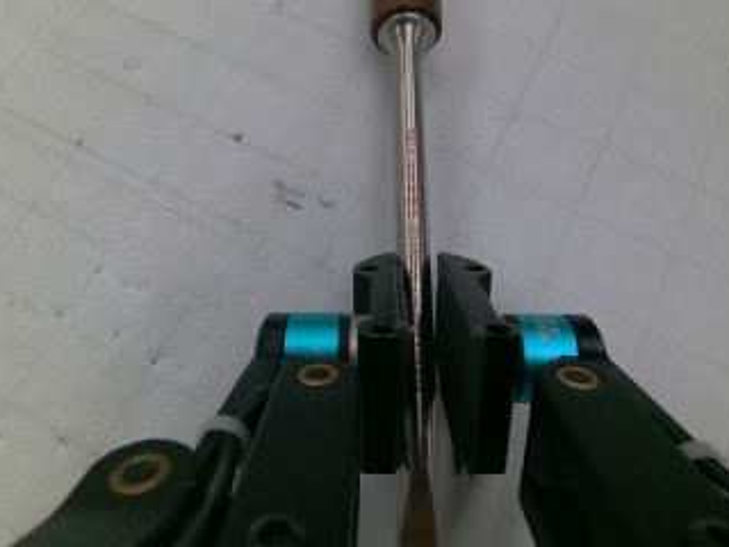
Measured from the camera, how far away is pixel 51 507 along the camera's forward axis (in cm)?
10.2

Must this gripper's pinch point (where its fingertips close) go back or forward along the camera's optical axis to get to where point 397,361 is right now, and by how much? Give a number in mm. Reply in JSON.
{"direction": "back", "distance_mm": 41}

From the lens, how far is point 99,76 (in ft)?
0.428

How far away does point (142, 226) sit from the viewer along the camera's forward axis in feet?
0.388

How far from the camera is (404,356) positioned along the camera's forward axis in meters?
0.073

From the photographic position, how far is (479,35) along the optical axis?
13.2cm

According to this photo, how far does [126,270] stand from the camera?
0.115m

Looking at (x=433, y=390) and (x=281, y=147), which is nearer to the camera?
(x=433, y=390)

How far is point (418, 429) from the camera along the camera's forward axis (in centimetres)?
8.3

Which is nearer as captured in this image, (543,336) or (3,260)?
(543,336)

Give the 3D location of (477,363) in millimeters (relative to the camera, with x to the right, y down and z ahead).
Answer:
(16, 12, 68)

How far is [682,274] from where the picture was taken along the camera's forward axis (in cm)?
11.2

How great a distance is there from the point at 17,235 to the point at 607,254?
0.140m

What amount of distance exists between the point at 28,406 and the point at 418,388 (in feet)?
0.282

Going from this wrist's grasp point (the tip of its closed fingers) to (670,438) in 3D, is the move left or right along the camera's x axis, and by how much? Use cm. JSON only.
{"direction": "right", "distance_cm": 2.7}

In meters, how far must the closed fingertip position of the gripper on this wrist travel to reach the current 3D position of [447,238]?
0.017

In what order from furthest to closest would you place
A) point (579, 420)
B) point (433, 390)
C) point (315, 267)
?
1. point (315, 267)
2. point (433, 390)
3. point (579, 420)

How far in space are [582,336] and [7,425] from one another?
117mm

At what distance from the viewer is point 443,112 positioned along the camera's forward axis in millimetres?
125

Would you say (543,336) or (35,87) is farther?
(35,87)

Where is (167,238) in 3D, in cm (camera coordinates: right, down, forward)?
(-4.7, -0.8, 11.7)

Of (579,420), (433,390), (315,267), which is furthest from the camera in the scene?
(315,267)

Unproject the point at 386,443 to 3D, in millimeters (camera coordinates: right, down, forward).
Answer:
(3, 26, 75)

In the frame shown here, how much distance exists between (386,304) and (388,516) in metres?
0.040

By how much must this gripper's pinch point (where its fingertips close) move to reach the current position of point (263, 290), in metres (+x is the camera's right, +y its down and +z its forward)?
(-0.034, -0.002, 0.001)

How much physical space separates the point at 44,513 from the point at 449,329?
0.301 ft

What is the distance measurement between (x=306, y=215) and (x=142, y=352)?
4.8 centimetres
